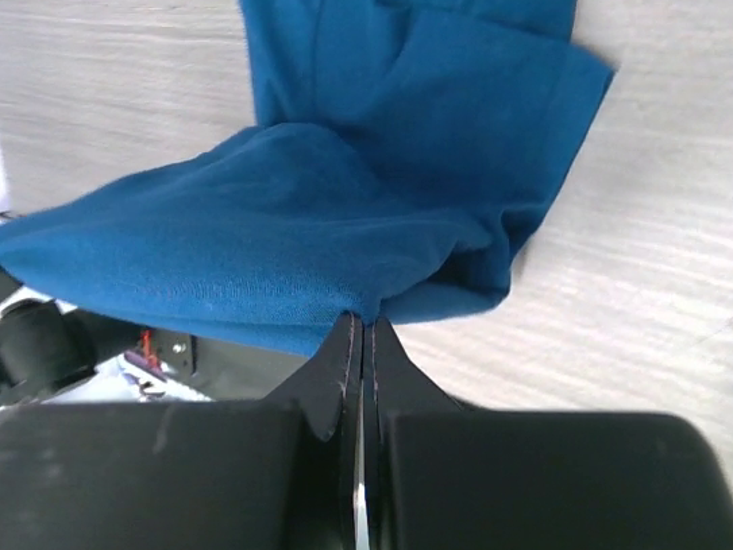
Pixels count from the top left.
Estimate depth: the spot at pixel [512, 14].
=> 0.271 metres
Where in the image can you see the cloth?
=> [347, 206]
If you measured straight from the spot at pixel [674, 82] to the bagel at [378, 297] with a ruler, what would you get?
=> I can't find the bagel in this picture.
